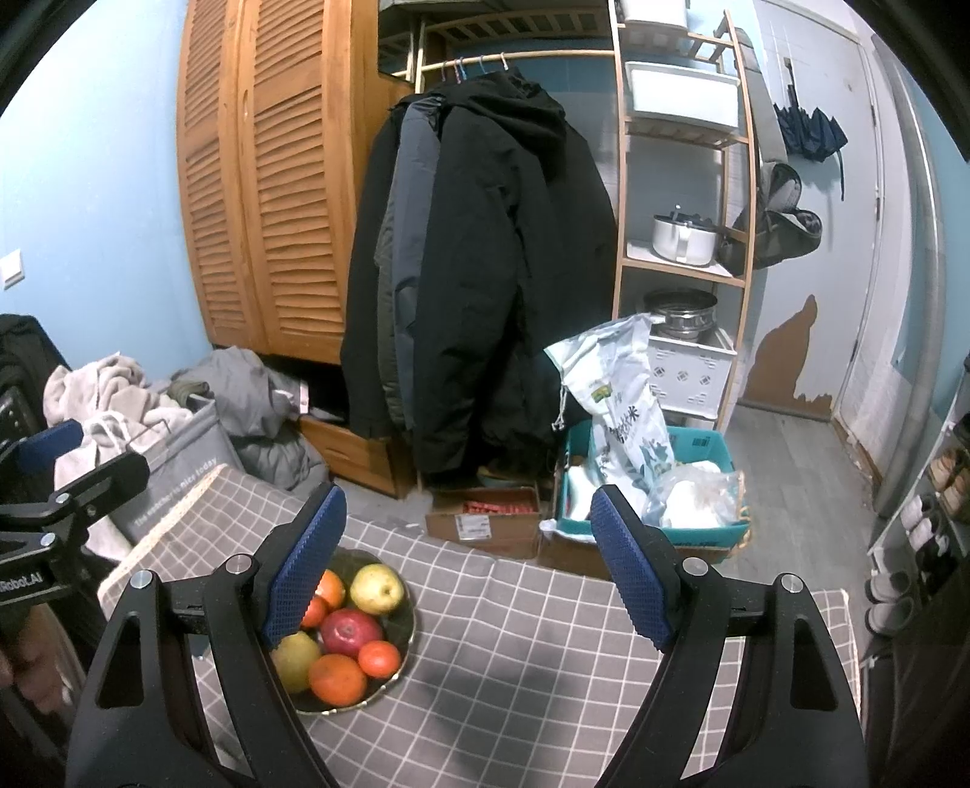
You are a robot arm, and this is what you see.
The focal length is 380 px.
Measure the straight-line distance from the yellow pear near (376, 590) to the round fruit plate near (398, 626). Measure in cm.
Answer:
5.5 centimetres
